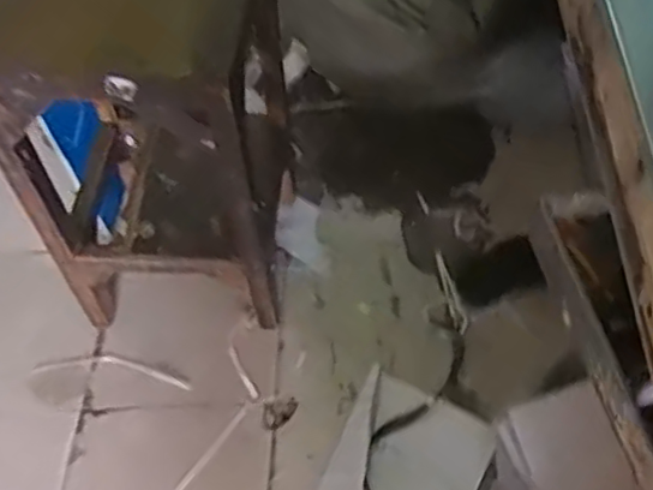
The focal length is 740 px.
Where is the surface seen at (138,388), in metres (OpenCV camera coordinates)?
(-0.283, 0.222, 1.231)

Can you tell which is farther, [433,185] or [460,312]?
[433,185]

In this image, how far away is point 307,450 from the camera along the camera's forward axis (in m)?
1.154

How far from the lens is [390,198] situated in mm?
1381

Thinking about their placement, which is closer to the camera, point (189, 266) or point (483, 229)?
point (189, 266)

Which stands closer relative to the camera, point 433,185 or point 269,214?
point 269,214

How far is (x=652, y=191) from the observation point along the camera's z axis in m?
0.412

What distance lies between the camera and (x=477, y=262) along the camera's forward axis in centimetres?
131.5

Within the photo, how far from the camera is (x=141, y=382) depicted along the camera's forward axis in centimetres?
123.7

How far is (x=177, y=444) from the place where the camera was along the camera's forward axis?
1.183 m

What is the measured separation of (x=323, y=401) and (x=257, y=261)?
0.254 metres

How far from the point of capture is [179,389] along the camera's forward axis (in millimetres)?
1227

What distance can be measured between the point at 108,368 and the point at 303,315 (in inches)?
12.19

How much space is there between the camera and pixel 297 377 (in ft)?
3.991

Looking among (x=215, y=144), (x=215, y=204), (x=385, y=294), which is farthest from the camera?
(x=385, y=294)

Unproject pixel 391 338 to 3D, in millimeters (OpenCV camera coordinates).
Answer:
(112, 155, 1239)

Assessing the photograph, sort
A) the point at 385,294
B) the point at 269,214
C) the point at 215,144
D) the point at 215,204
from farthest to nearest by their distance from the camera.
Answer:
the point at 385,294 → the point at 269,214 → the point at 215,204 → the point at 215,144

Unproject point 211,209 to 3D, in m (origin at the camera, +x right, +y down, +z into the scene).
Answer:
(-0.148, -0.049, 1.036)

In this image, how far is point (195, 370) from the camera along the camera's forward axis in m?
1.244

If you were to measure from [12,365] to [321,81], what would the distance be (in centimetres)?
73.6

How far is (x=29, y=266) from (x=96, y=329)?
17.7cm

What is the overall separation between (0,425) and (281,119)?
2.021 ft

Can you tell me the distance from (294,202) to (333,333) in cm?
26.2
